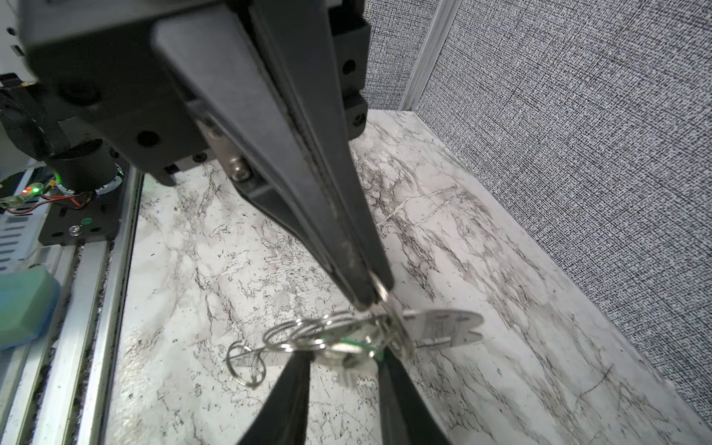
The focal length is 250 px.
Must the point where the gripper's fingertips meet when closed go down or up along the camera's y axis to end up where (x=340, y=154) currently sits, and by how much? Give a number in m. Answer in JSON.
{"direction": "up", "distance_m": 0.065}

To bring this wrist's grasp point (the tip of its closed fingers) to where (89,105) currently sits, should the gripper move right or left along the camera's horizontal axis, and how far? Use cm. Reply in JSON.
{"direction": "left", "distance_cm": 6.7}

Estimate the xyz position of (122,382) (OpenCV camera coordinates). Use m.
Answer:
(-0.213, 0.152, 0.238)

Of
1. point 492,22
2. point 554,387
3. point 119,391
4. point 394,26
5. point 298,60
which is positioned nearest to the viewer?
point 298,60

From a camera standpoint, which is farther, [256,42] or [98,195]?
[98,195]

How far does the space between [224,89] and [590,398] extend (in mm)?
528

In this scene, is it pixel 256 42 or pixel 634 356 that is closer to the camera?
pixel 256 42

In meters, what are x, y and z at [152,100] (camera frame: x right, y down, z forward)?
(-0.058, -0.032, 0.075)

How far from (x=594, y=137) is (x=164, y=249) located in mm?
741

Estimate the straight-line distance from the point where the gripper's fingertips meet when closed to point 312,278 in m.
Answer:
0.266

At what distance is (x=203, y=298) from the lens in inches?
11.93

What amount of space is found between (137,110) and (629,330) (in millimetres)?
714

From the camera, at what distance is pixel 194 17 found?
0.062 m

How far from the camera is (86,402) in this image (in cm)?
22.5

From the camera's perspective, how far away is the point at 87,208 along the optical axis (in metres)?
0.331

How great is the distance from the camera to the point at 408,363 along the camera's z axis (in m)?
0.312

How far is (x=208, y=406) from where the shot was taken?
0.242 meters

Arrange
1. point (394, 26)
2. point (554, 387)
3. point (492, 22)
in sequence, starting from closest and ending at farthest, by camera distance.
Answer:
point (554, 387) < point (492, 22) < point (394, 26)

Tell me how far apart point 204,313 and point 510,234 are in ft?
1.867

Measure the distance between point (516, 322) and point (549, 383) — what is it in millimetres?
76

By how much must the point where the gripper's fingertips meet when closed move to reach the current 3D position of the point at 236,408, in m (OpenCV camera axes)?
(-0.106, 0.130, 0.151)

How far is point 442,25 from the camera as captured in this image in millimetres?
717

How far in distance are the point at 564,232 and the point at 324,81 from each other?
651 mm

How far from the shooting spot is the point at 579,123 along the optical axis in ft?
1.584

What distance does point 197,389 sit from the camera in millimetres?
247

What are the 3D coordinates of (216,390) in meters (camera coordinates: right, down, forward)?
(-0.130, 0.167, 0.251)

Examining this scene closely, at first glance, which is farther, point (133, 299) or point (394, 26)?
point (394, 26)
